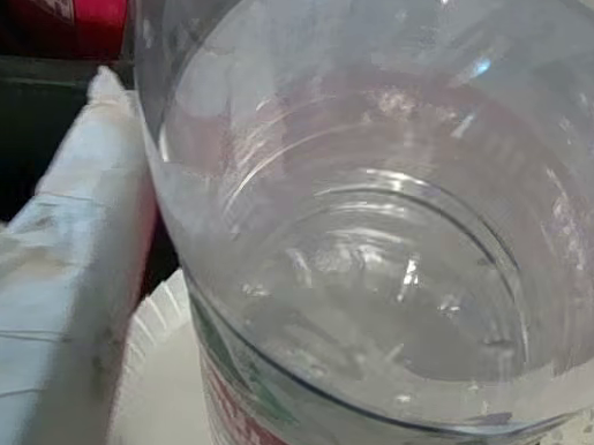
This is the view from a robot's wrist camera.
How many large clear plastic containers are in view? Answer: There is one large clear plastic container.
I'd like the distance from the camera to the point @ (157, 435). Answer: 7.1 inches
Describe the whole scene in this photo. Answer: A large clear plastic container, seen close up from above, fills most of the view, with part of a red and green label showing near the bottom. Below it is a white disc with a ridged edge like a paper plate. A worn, whitish wrapped piece reaches in from the left, and something bright red sits in the dark top left corner.
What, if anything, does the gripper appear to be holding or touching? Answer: A whitish piece that may be a gripper finger is right beside the clear plastic container, but it isn't clear whether it is touching or holding it.
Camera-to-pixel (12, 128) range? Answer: 6.7 inches
